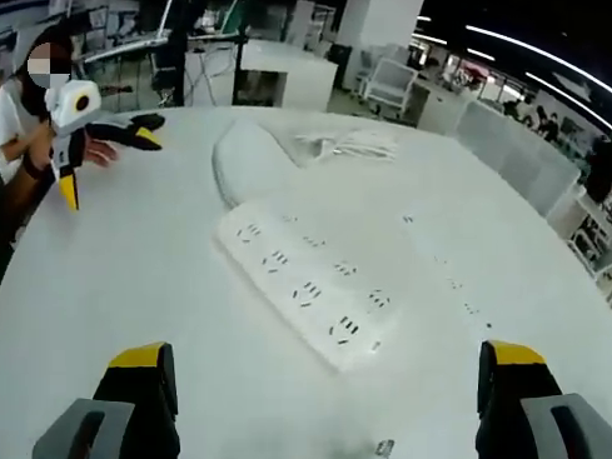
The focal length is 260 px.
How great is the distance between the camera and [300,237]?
0.275 meters

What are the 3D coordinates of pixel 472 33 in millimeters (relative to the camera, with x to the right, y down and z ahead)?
(3115, -3883, 3281)

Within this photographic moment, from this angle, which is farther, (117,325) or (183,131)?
(183,131)

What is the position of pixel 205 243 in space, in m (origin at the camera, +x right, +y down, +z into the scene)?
(-0.113, 0.015, 0.283)

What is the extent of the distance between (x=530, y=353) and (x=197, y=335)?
9.25 inches

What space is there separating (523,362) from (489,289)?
297mm

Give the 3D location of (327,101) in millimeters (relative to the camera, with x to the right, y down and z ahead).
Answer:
(165, -1085, 2056)

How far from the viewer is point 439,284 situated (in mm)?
298

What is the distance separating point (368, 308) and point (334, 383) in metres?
0.072

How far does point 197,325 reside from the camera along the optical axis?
0.210 meters

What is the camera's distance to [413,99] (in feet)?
9.131

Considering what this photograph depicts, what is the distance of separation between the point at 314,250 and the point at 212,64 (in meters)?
1.949

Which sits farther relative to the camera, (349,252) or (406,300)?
(349,252)

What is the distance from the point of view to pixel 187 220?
0.302 metres

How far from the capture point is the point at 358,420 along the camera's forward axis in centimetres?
16.9

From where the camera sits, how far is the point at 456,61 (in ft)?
12.573

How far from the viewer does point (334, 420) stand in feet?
0.551

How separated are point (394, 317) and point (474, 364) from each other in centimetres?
11.1

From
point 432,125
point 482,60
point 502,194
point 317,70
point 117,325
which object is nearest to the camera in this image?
point 117,325

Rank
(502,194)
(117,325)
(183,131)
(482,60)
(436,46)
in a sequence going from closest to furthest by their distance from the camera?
(117,325)
(183,131)
(502,194)
(482,60)
(436,46)

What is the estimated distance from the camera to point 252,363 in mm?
196

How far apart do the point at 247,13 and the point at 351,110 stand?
6.899 feet
